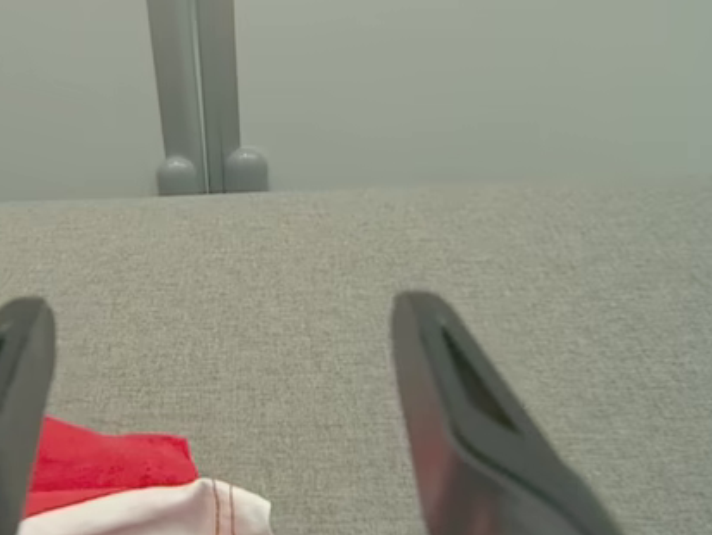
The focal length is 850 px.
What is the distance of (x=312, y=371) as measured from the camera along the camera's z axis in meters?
0.326

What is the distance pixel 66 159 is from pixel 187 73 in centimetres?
13.5

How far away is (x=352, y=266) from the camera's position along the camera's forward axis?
0.388m

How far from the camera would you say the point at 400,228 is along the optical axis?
42.1 cm

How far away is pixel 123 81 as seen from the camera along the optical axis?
68.8 cm

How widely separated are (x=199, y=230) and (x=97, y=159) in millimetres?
355

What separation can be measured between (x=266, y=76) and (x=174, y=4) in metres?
0.097

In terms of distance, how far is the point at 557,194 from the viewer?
1.491 feet

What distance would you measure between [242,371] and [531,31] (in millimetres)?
491

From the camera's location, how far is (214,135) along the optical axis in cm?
72.8

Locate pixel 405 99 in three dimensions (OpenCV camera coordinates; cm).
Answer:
(4.1, -14.2, 73.4)

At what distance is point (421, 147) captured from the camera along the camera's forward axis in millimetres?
762

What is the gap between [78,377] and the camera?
31.1 centimetres

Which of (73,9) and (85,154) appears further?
(85,154)

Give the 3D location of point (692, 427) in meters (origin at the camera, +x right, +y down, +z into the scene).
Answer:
(0.115, 0.055, 0.322)

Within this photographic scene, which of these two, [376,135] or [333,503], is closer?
[333,503]

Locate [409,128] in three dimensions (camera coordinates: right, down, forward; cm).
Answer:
(4.4, -12.0, 74.9)

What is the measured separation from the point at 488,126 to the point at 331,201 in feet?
1.144

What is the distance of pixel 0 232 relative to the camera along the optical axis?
15.93 inches

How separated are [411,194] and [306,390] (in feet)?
0.536

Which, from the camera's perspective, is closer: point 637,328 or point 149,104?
point 637,328

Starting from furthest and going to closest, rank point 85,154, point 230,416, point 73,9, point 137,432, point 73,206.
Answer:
point 85,154
point 73,9
point 73,206
point 230,416
point 137,432

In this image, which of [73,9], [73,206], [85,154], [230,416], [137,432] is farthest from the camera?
[85,154]
